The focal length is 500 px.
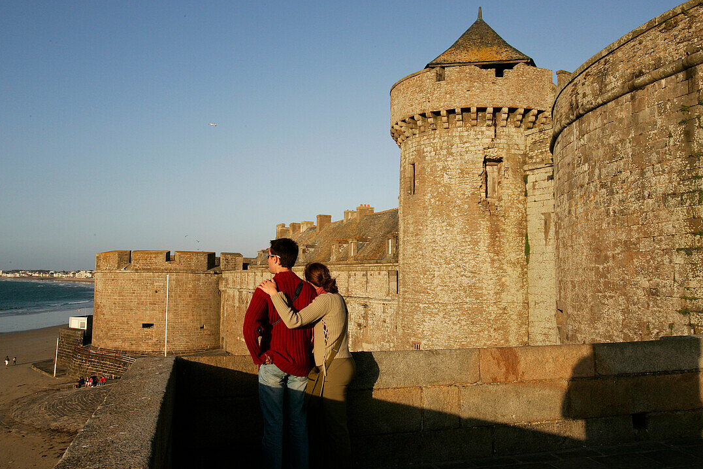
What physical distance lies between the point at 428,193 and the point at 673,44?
7.15 m

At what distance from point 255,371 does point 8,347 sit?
54142 millimetres

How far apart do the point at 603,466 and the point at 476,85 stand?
1063 cm

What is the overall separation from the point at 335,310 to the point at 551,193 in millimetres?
10328

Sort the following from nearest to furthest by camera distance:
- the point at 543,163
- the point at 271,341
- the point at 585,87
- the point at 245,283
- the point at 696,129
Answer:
1. the point at 271,341
2. the point at 696,129
3. the point at 585,87
4. the point at 543,163
5. the point at 245,283

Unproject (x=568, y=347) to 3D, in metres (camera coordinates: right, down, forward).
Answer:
(2.09, 1.08, 4.82)

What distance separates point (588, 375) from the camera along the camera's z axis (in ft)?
15.7

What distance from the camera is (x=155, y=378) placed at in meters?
3.84

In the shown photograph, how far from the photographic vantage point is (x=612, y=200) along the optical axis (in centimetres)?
834

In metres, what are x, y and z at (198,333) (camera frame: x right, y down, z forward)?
(-9.17, 5.97, 30.26)

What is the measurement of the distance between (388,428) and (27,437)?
18221mm

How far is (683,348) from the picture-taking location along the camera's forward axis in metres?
4.97

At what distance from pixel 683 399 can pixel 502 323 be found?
8.01 m

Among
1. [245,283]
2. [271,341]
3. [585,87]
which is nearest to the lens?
[271,341]

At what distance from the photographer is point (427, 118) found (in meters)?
13.5

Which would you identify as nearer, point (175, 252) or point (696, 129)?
point (696, 129)

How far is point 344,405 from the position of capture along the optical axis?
12.7 feet

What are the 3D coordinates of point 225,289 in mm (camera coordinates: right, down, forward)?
(-7726, 3373, 30927)

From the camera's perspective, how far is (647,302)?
7479 mm

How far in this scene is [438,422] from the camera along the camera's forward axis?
4.52 m

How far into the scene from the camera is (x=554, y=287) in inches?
486

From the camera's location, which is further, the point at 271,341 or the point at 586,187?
the point at 586,187

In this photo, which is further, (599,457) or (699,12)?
(699,12)
